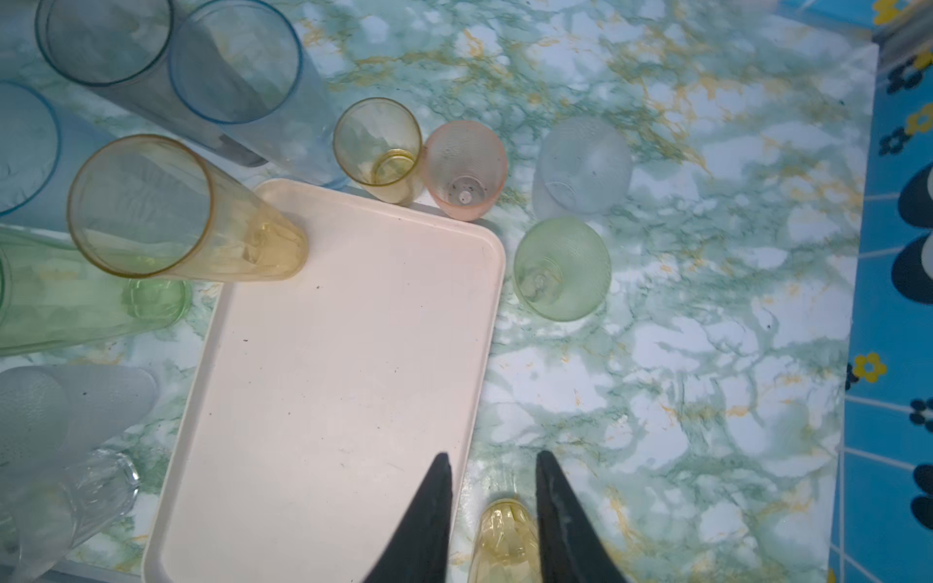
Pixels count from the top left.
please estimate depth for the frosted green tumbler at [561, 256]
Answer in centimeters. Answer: 25.4cm
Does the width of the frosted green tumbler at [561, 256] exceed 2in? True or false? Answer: true
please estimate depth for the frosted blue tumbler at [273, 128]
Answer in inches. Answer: 8.7in
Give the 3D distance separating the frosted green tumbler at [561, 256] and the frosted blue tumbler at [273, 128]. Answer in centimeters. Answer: 22.0cm
